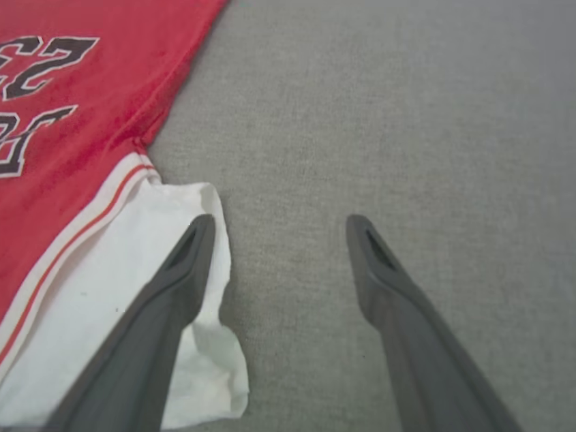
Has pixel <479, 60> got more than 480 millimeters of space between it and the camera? nope
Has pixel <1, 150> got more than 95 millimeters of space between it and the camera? yep
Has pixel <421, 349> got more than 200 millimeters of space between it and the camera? nope
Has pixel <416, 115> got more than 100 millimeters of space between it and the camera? yep
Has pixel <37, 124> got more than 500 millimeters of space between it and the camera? nope
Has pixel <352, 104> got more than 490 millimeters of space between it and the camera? nope
